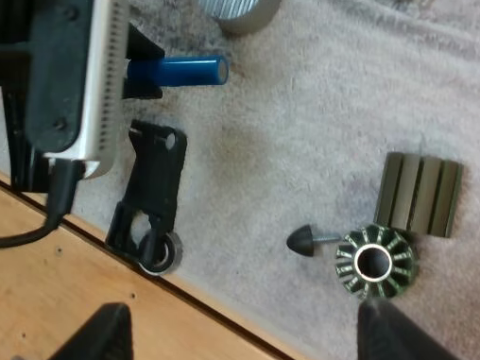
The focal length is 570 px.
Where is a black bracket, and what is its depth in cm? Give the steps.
Location: (151, 192)
Endpoints: (139, 267), (170, 126)
Apparent size = √((170 − 139)² + (267 − 126)²) = 144 px
True size ≈ 9.7 cm
Distance from the camera = focal length × true size ÷ apparent size = 570 × 9.7 ÷ 144 = 38.4 cm
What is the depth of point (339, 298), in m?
0.343
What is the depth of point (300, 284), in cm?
35.3
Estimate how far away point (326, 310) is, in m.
0.345
